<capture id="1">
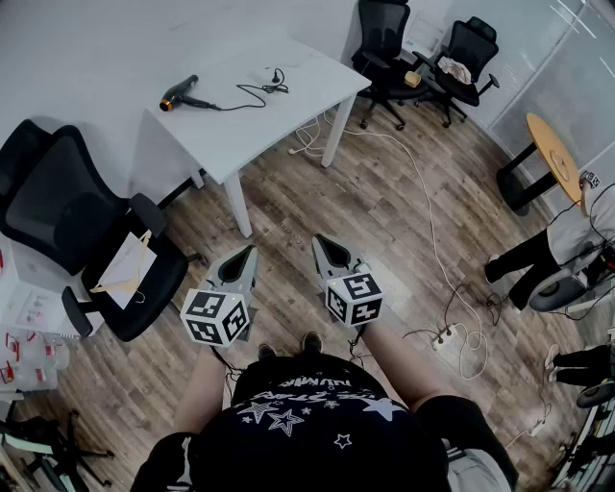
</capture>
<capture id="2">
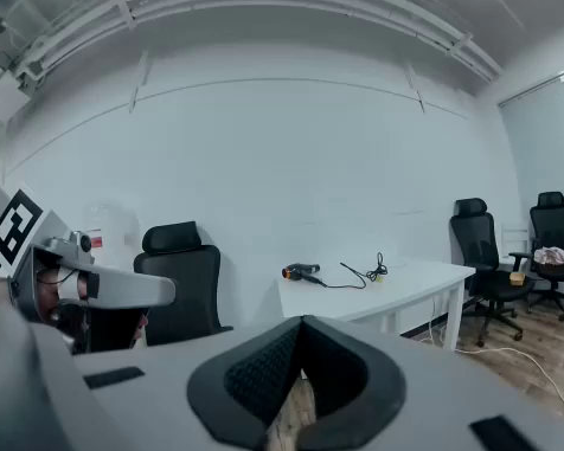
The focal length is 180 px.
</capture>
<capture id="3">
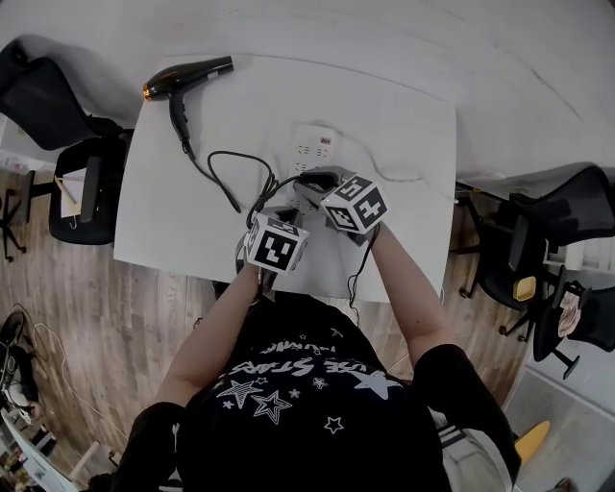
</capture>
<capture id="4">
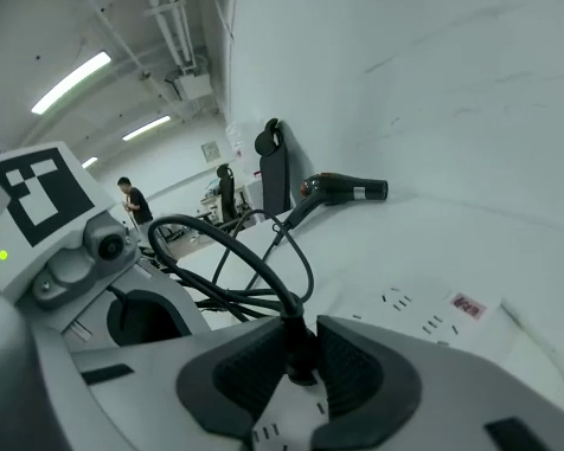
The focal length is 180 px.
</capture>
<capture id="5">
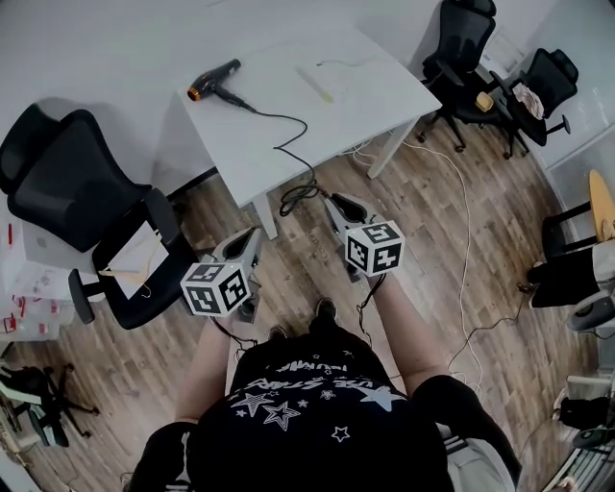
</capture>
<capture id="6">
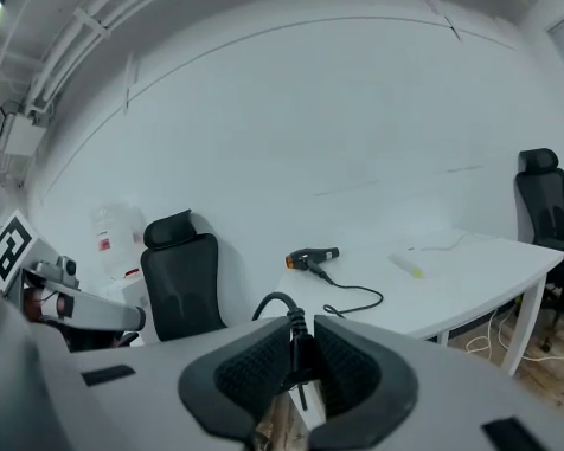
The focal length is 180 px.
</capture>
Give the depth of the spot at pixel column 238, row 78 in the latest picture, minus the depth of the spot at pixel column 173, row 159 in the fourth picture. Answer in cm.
-364.2 cm

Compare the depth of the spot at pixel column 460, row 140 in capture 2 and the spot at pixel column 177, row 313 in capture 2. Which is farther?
the spot at pixel column 460, row 140 in capture 2

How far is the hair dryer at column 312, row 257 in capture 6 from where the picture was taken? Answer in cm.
roughly 71.9 cm

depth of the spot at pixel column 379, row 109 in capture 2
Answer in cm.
roughly 119.4 cm

